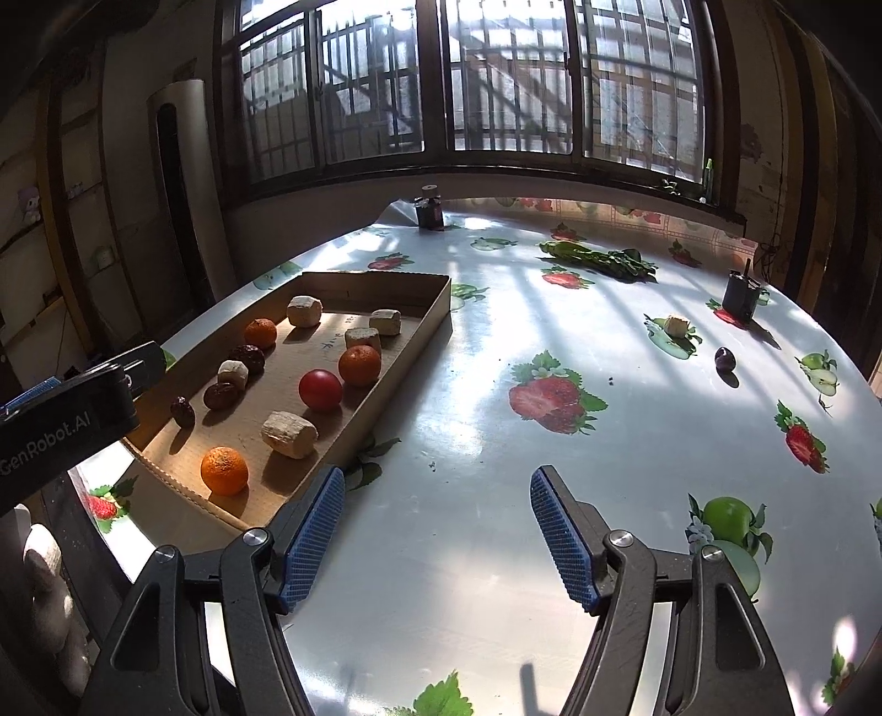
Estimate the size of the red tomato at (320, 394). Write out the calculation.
Actual span ≈ 3.0 cm
Opposite edges: (320, 369), (320, 412)
Apparent span = 412 - 369 = 43 px
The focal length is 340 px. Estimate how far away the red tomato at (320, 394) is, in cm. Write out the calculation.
Distance = focal length × actual span / apparent span = 340 × 3.0 / 43 = 23.7 cm
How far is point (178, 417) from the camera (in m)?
0.218
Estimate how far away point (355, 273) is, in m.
0.374
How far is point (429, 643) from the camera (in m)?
0.118
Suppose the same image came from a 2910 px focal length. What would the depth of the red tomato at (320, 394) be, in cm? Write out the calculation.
Distance = focal length × actual span / apparent span = 2910 × 3.0 / 43 = 203.0 cm
